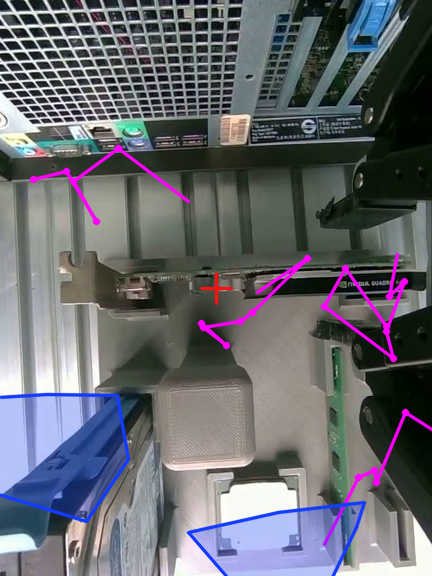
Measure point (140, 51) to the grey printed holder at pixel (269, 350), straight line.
188 mm or so.
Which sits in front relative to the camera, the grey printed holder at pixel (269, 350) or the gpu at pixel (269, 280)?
Going with the gpu.
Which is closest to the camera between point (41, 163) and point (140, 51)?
Going with point (140, 51).
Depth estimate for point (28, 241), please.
Depth: 251 mm.
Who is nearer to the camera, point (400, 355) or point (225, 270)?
Point (400, 355) sits closer.
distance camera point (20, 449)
Maybe 247 mm.
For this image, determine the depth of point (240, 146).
That's 239 mm.
